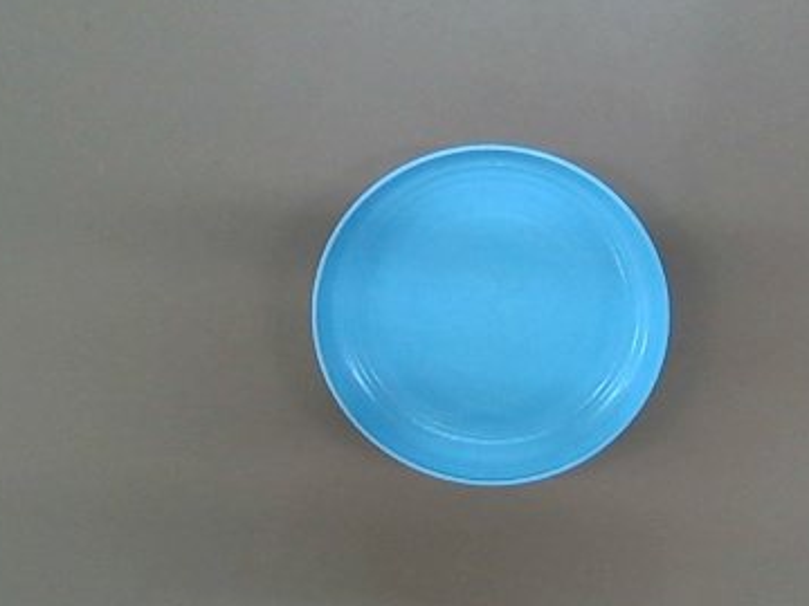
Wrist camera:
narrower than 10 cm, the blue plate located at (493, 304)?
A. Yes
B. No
B.
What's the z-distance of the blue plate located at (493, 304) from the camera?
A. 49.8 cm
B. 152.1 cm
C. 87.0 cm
A.
